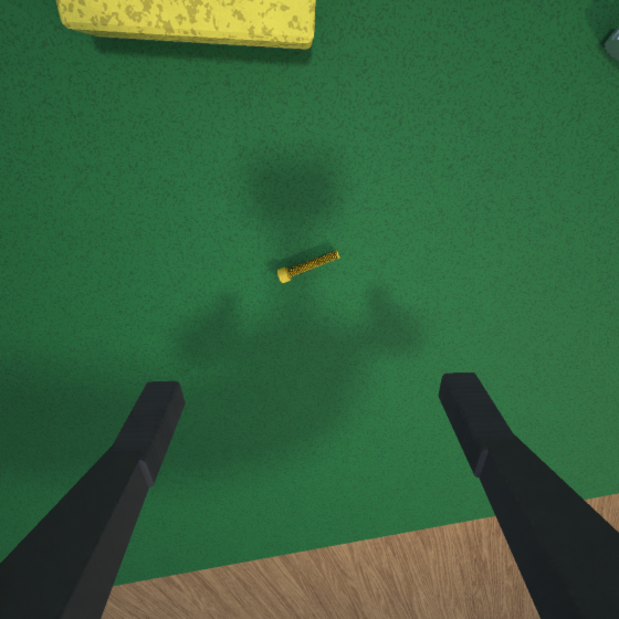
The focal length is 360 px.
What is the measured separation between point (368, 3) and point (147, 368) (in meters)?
0.26

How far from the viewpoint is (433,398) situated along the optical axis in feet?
0.97

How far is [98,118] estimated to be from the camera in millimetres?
187

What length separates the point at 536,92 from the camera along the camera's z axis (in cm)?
18.5

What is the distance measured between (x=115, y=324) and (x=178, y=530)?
0.26 metres

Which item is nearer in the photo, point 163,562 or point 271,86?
point 271,86

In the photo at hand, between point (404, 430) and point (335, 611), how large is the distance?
221.4 centimetres

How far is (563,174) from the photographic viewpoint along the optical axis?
0.677 feet

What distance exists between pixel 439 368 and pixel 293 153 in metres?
0.19

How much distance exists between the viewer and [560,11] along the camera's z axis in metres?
0.17

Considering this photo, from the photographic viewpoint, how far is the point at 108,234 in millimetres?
219

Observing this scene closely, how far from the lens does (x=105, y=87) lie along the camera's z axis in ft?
0.59

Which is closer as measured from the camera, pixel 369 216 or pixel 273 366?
pixel 369 216

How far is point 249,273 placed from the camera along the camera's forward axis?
0.767 ft

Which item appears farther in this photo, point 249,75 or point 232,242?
point 232,242

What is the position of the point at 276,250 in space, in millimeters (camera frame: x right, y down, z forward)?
(-20, -37, 226)

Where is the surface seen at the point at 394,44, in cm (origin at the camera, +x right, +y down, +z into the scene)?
(4.1, -12.7, 17.4)
